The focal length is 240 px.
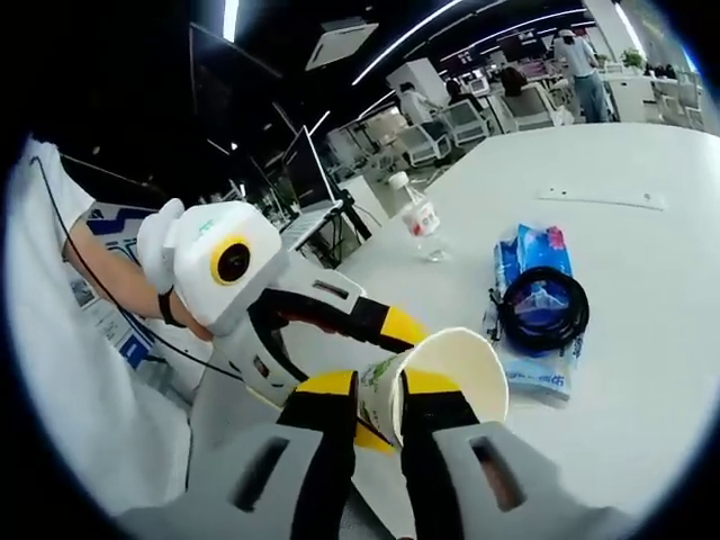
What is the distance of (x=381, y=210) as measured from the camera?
2.221 meters

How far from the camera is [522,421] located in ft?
0.498

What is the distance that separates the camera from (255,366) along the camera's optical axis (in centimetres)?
11.9

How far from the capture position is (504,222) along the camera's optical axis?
0.405 m

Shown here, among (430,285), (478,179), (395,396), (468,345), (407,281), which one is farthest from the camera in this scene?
(478,179)

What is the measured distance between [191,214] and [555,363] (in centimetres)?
31.3

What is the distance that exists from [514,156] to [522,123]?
1554mm

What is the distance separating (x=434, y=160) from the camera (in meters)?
2.897

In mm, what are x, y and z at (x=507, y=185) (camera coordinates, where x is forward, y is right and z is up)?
(505, 343, 198)

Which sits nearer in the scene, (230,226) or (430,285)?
(230,226)

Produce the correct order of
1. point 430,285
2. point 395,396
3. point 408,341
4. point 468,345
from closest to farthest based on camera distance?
point 395,396 → point 468,345 → point 408,341 → point 430,285

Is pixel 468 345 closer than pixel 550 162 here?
Yes

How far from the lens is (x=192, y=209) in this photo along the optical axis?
0.106 m

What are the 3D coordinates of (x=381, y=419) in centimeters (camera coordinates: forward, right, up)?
(9.5, 0.5, -7.3)

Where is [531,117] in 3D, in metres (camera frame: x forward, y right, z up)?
(1.409, 1.380, 1.260)

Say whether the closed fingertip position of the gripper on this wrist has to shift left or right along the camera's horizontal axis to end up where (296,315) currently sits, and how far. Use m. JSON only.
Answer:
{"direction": "left", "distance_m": 0.069}

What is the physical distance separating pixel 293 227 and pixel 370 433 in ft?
2.522

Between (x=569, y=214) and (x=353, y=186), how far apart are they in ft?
6.256

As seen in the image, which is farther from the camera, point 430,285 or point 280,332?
point 280,332

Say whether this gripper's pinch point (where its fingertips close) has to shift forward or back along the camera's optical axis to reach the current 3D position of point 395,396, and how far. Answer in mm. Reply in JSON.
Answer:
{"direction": "back", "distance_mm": 37}

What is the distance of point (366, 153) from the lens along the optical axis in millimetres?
5163

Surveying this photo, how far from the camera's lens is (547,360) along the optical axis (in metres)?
0.175

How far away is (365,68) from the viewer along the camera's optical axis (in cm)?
404.0

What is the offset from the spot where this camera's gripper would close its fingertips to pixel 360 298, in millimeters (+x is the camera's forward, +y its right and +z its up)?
(25, -18, 33)

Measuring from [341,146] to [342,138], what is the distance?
0.669ft

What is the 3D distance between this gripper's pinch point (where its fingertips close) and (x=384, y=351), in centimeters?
22.1

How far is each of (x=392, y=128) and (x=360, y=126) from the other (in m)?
0.789
